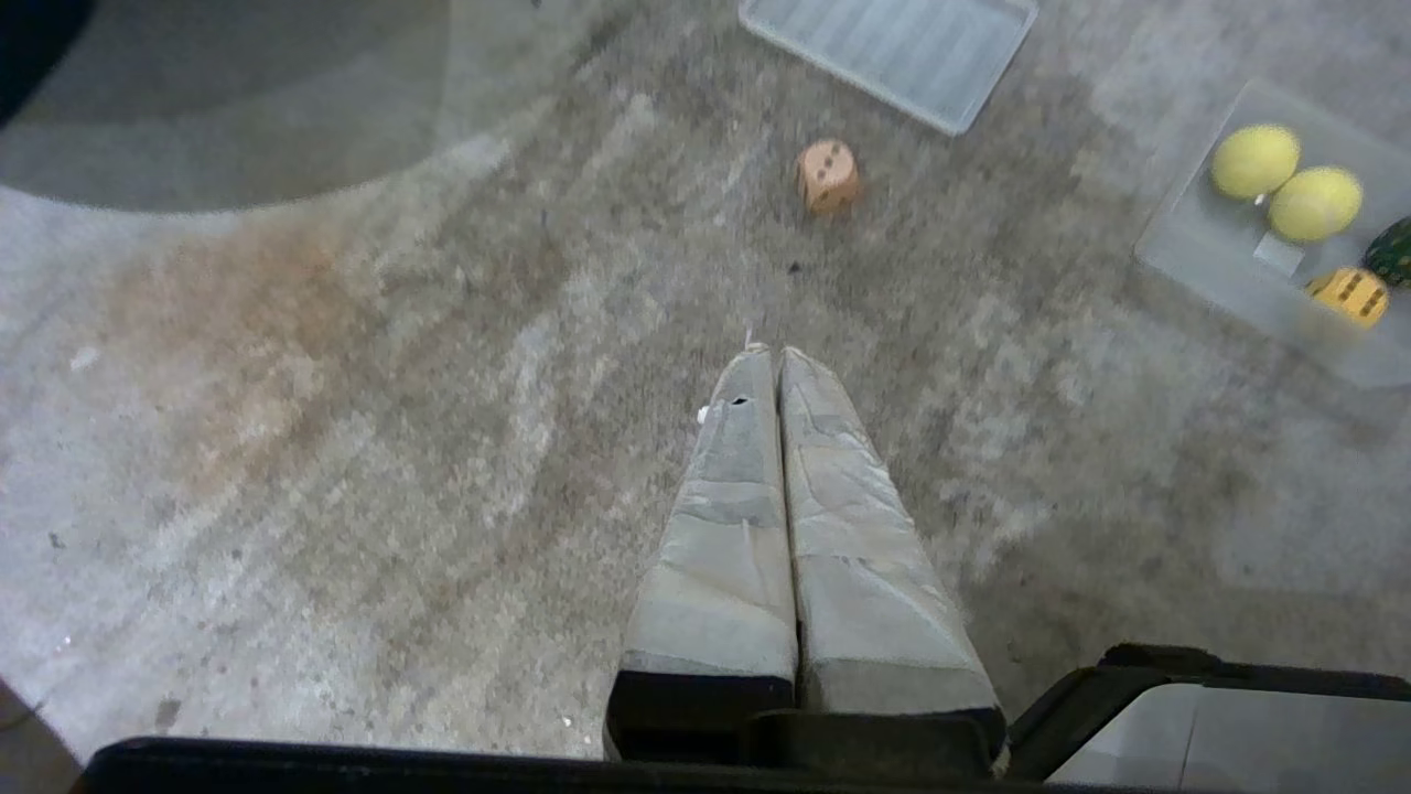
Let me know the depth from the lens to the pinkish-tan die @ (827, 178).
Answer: About 66.2 centimeters.
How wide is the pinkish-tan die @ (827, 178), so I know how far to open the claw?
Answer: About 5.5 centimeters.
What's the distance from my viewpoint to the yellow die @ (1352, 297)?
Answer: About 62.7 centimeters.
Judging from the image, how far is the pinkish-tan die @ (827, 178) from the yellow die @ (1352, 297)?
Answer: About 47.8 centimeters.
